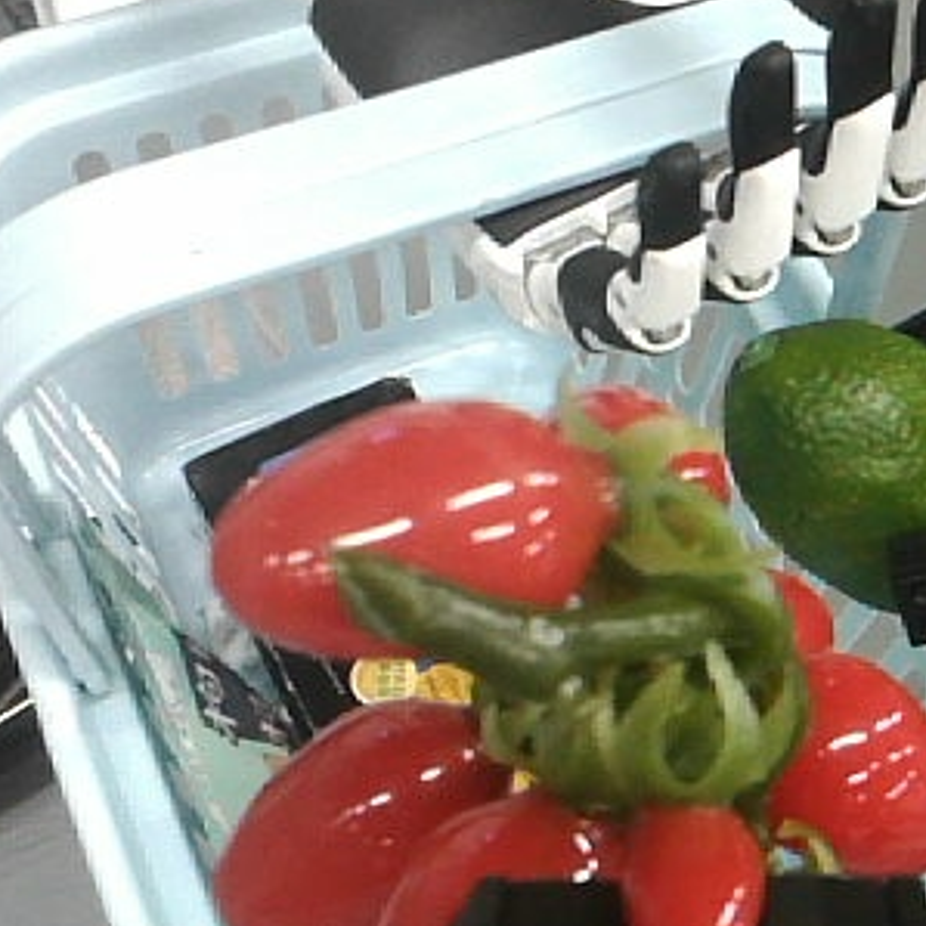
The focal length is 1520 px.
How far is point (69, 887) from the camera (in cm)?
104.6
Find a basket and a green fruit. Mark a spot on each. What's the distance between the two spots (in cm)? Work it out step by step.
Basket: pixel (147, 246), depth ≈ 27.8 cm
Green fruit: pixel (862, 441), depth ≈ 33.1 cm
Difference across the image ≈ 13.9 cm
Depth difference = 33.1 - 27.8 = 5.3 cm
Total distance = √(difference across the image² + depth difference²) = √(13.9² + 5.3²) = 14.9 cm
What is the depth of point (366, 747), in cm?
15.4
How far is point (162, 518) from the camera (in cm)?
54.3
